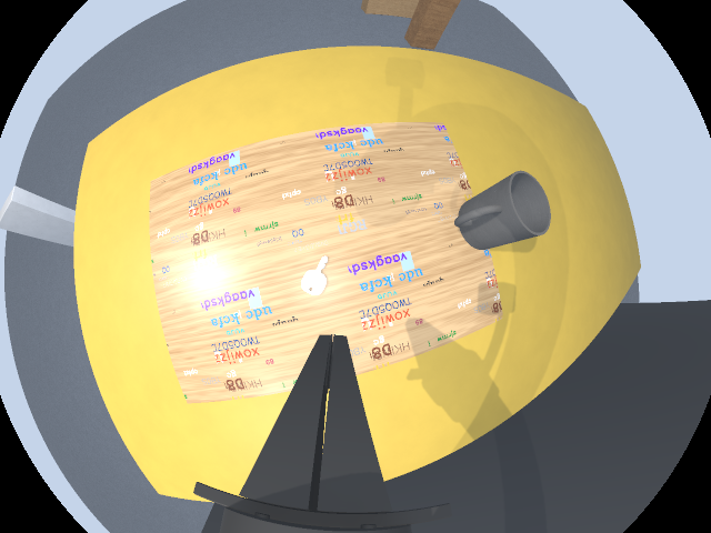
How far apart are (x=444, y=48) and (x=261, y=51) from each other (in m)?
1.614

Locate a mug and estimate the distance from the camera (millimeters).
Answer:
(507, 215), 214 millimeters

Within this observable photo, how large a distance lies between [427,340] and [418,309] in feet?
0.145

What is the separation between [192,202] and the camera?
258 mm

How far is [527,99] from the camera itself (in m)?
0.393

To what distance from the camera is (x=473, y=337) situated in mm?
299

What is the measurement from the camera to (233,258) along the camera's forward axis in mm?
261

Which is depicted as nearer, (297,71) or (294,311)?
(294,311)

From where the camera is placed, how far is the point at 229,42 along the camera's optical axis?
110.6 centimetres

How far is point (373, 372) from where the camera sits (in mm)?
274

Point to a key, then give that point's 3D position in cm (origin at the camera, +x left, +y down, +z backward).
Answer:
(314, 279), at (4.7, 1.5, -27.0)

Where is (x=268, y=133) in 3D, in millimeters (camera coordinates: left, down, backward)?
(124, -189, -282)

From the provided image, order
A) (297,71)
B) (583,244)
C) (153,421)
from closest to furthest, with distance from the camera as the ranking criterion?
(153,421), (297,71), (583,244)

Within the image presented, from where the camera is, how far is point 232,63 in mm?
1093

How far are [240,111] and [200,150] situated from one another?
0.087 m

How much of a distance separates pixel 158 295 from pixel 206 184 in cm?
16.6

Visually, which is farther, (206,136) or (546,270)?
(546,270)

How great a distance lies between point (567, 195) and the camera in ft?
1.217

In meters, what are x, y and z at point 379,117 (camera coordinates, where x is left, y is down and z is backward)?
(-0.037, -0.230, -0.310)
